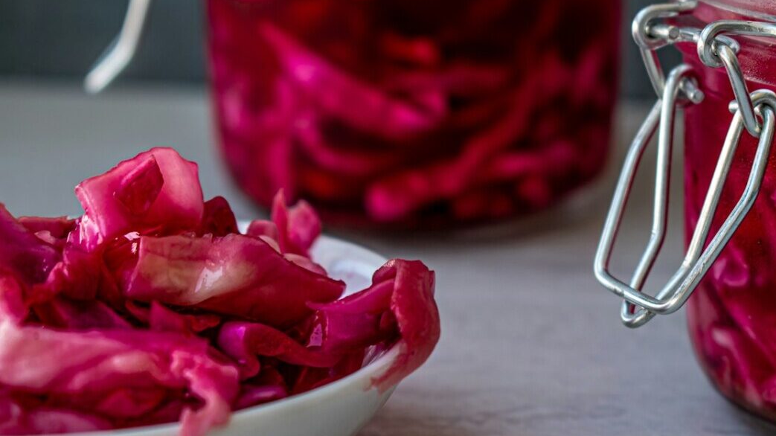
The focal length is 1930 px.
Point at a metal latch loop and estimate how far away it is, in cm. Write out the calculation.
Pixel: (663, 125)
Edges: (649, 319), (692, 4)
Apparent size = sqrt((692 - 649)^2 + (319 - 4)^2) = 318 px
True size: about 6.0 cm
Depth = focal length * true size / apparent size = 1930 * 6.0 / 318 = 36.4 cm
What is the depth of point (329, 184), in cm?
47.7
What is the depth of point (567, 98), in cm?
48.9
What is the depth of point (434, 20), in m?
0.461
